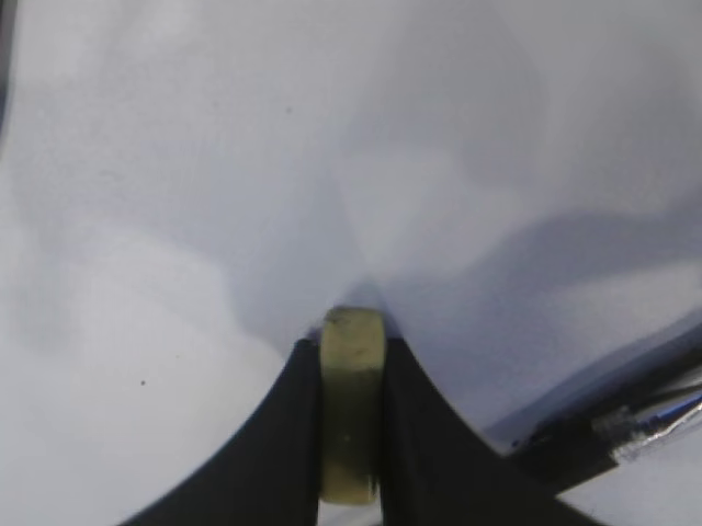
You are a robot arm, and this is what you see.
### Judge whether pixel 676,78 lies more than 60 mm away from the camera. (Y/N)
Y

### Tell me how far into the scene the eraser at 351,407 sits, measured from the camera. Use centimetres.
About 10.3 cm.

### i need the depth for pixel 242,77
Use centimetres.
Depth: 10.0 cm.

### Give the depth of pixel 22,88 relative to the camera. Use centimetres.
10.6 cm.

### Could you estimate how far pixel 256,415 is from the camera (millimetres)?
Approximately 86 mm.

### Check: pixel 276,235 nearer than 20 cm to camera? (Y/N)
Y

